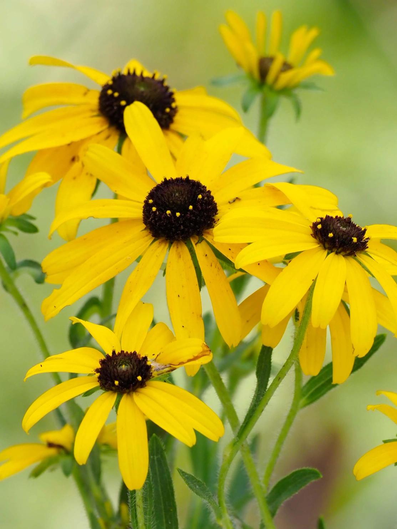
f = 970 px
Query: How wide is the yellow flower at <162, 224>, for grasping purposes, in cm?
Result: 6.1 centimeters.
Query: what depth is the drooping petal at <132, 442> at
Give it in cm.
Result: 18.4 centimeters.
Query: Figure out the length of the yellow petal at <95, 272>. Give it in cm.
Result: 2.9 centimeters.
